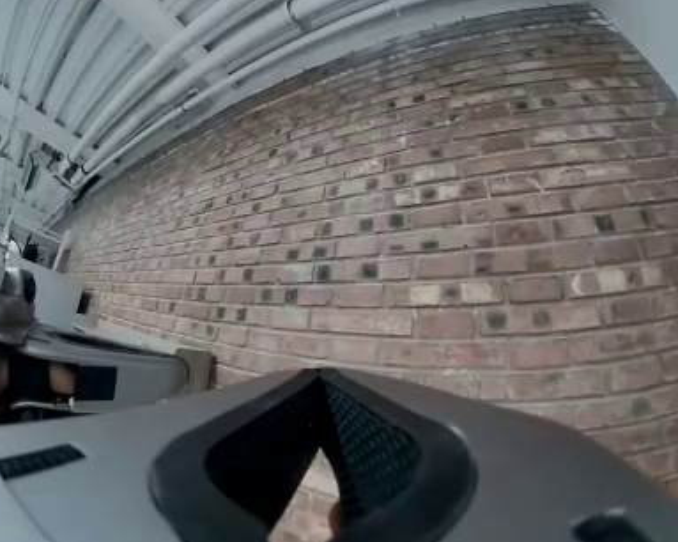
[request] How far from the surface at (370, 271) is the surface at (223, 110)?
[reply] Taking depth into account, the surface at (223, 110) and the surface at (370, 271) are 1292 millimetres apart.
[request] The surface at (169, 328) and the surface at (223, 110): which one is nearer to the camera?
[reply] Between the surface at (169, 328) and the surface at (223, 110), the lens is nearest to the surface at (169, 328).
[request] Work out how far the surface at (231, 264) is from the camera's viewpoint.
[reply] The camera is separated from the surface at (231, 264) by 800 millimetres.
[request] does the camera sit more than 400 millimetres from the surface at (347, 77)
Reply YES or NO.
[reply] YES
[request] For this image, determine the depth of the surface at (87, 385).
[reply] The surface at (87, 385) is at a depth of 98 millimetres.
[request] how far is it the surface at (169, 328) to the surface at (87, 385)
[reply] A straight line from the surface at (169, 328) to the surface at (87, 385) would be 892 millimetres long.
